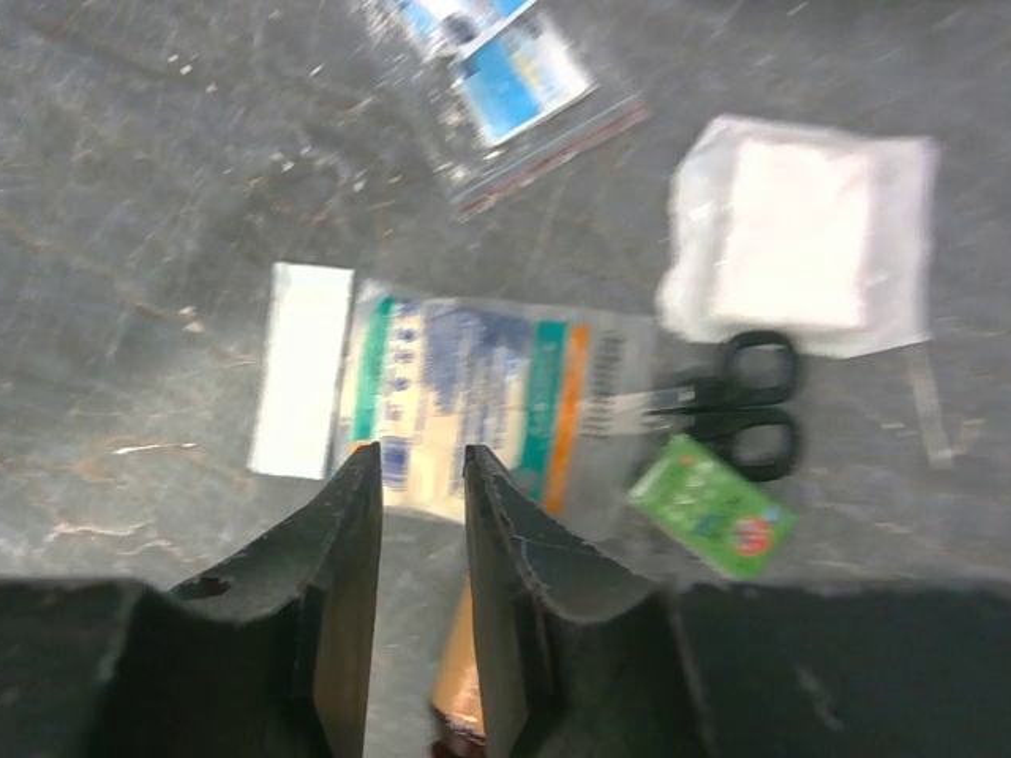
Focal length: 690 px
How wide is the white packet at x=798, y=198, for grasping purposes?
11.1 cm.

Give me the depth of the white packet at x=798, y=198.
28.1 cm.

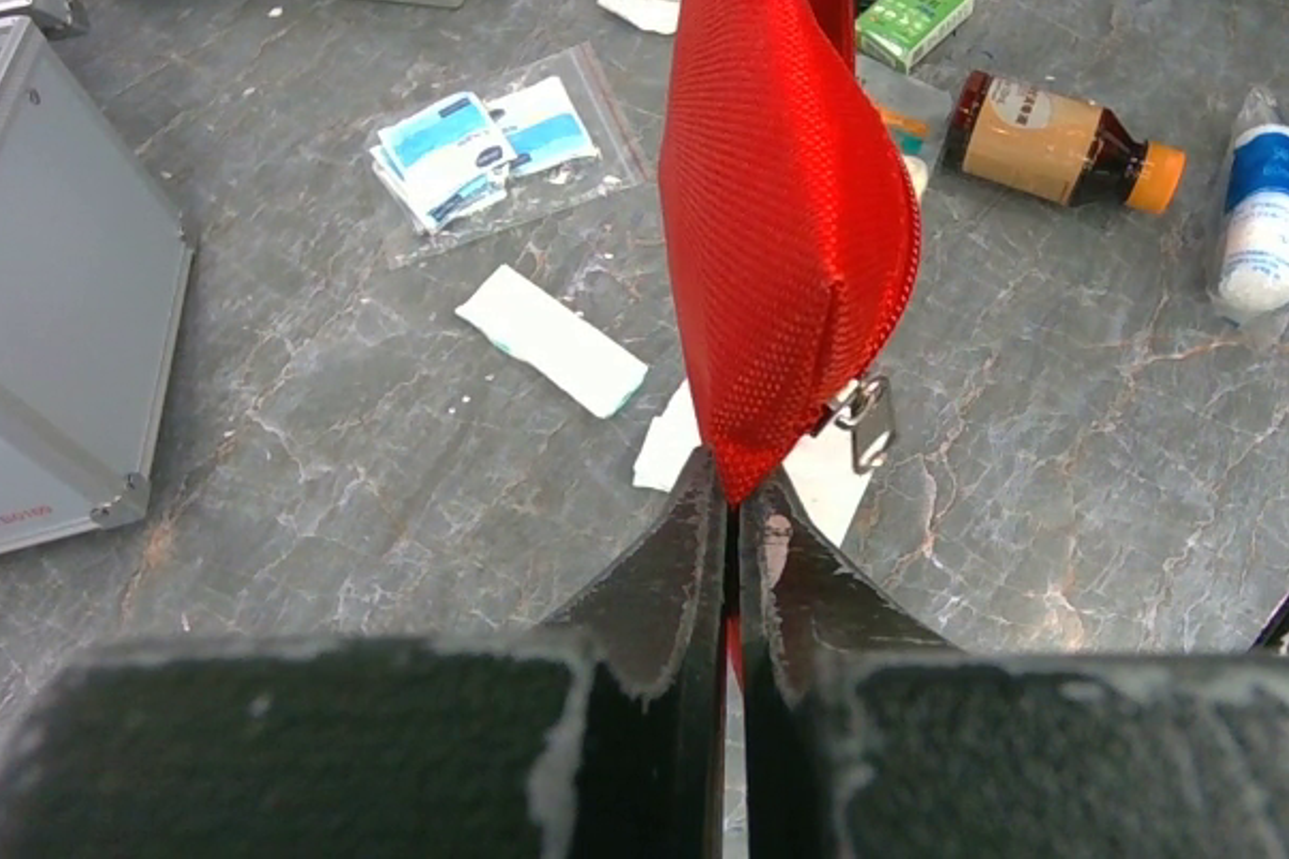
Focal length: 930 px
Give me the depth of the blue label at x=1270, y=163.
39.2 cm.

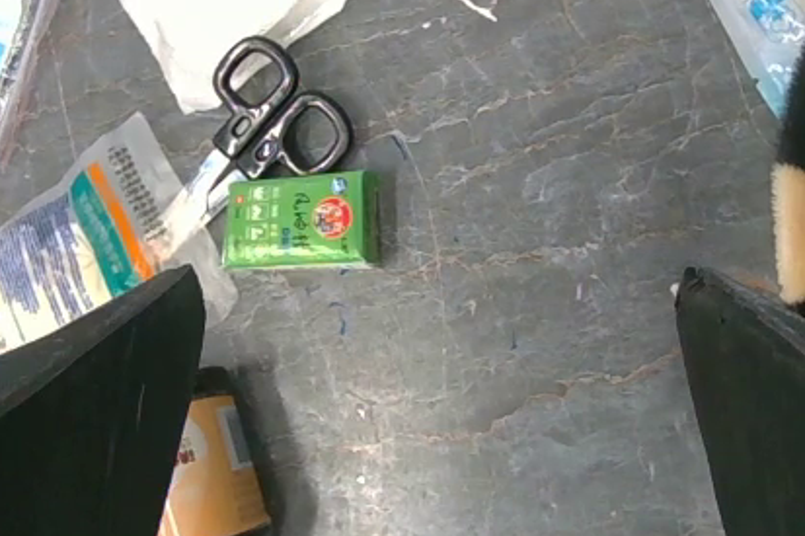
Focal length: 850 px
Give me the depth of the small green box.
31.4 cm.

